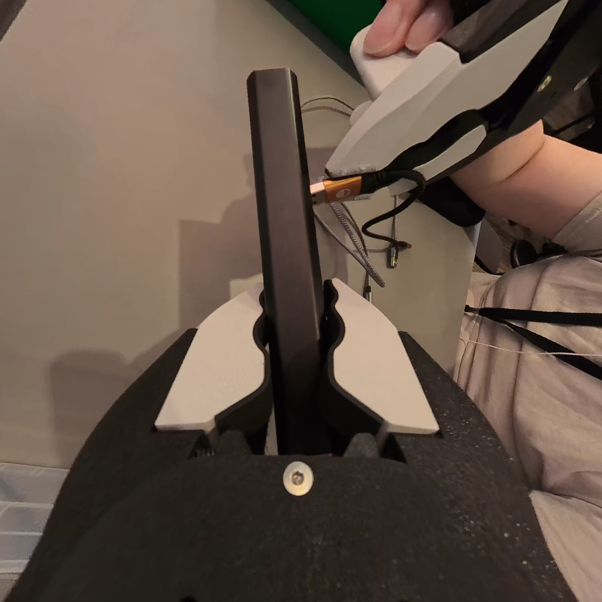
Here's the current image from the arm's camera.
Which sits in front relative to the camera, the point at (415, 244) or the black USB hub at (280, 195)?
Answer:
the black USB hub at (280, 195)
Out of the beige table at (130, 163) and the orange USB plug at (342, 192), which one is the farther away?
Answer:
the beige table
Which of the point at (465, 261) or the point at (104, 140) is the shorter distance from the camera?
Answer:
the point at (104, 140)
